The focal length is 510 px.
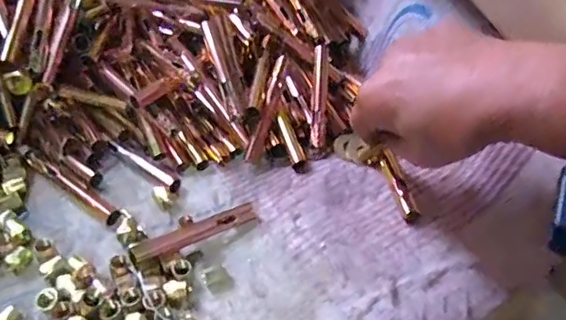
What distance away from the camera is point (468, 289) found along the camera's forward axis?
296 millimetres

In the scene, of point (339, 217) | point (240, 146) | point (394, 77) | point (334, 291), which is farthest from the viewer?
point (240, 146)

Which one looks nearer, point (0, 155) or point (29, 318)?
point (29, 318)

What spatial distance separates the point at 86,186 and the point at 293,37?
19.5 centimetres

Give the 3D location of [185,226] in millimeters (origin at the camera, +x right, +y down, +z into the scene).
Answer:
(-61, 42, 318)

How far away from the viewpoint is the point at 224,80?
367 mm

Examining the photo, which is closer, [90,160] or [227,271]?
[227,271]

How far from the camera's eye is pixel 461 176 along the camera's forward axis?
0.359m

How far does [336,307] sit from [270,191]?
100mm

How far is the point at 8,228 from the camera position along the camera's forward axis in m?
0.310

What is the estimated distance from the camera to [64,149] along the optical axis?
35.8cm

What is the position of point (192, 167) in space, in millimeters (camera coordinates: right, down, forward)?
(-66, 6, 368)

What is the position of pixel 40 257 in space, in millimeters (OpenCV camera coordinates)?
(-142, 57, 297)

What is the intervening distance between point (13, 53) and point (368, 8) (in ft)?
0.943

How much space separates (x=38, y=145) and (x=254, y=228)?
168 millimetres

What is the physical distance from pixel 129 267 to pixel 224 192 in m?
0.087

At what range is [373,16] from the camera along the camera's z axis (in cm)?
44.7

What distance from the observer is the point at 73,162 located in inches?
13.91

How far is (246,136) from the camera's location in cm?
37.8

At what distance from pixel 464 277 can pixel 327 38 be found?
0.218 m

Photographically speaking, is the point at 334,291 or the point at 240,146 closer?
the point at 334,291

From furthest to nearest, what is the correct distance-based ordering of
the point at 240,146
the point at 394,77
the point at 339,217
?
the point at 240,146, the point at 339,217, the point at 394,77

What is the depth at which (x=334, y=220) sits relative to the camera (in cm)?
32.9
